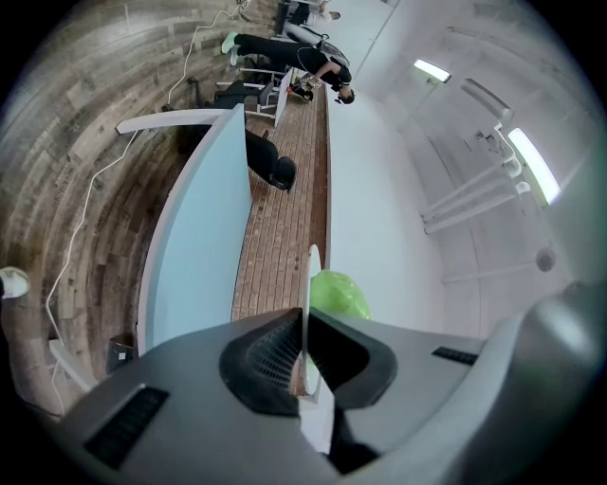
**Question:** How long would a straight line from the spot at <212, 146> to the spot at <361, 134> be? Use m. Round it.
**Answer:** Approximately 2.15 m.

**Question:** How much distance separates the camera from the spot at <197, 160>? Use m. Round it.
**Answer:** Approximately 0.30 m.

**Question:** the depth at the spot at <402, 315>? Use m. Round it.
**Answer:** Approximately 1.04 m.

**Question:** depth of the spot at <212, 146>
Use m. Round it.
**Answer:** Approximately 0.33 m.

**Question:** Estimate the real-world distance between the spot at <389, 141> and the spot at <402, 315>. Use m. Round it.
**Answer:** Approximately 2.56 m.

